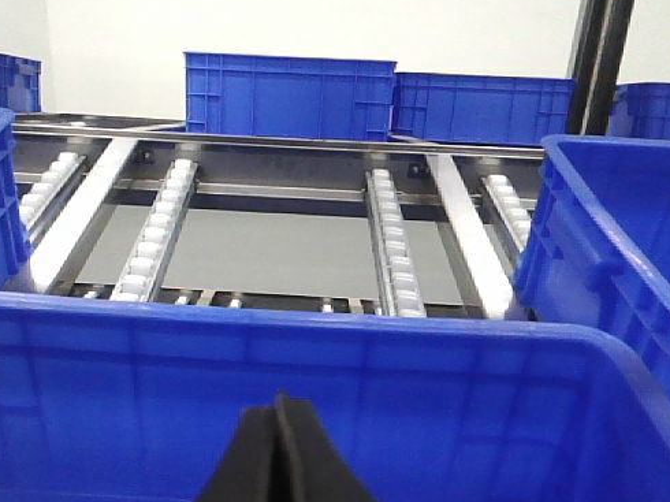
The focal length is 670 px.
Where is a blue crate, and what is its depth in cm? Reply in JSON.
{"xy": [238, 95], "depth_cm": 132.0}
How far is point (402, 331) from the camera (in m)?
0.381
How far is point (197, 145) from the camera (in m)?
1.001
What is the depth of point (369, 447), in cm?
42.9
